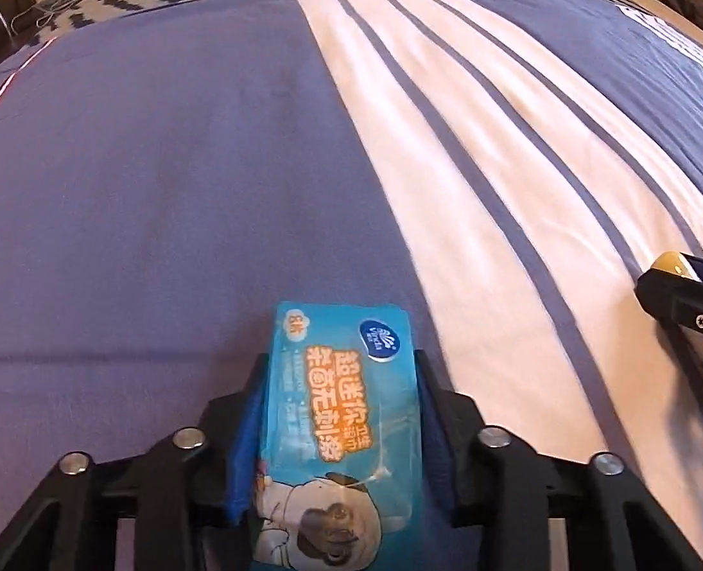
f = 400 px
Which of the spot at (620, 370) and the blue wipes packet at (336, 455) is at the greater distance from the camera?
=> Probably the spot at (620, 370).
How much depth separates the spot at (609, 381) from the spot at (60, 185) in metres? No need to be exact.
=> Approximately 0.06 m.
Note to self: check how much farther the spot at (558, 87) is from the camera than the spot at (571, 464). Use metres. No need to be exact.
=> By about 0.16 m.
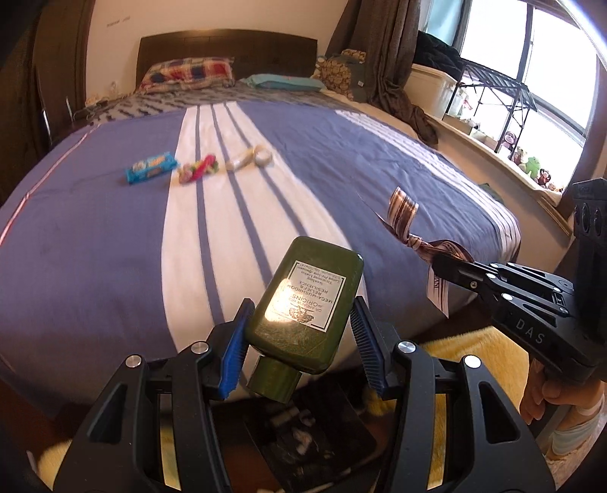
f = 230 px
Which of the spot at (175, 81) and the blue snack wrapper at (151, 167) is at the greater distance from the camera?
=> Probably the spot at (175, 81).
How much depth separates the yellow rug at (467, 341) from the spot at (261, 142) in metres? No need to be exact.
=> Approximately 0.13 m.
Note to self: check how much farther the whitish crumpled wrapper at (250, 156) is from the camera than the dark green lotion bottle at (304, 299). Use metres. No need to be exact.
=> By about 0.28 m.
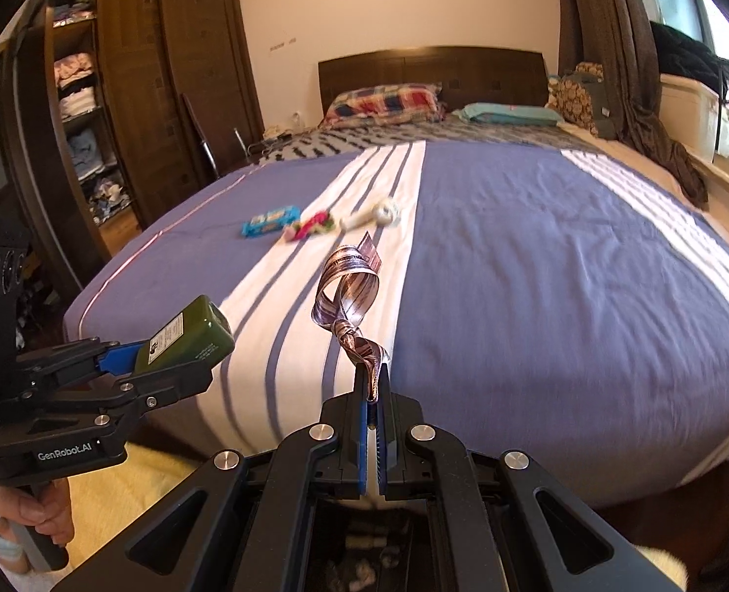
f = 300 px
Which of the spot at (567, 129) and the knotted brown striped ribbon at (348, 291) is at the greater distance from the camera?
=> Probably the spot at (567, 129).
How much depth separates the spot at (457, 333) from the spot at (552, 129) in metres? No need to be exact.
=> Approximately 0.89 m.
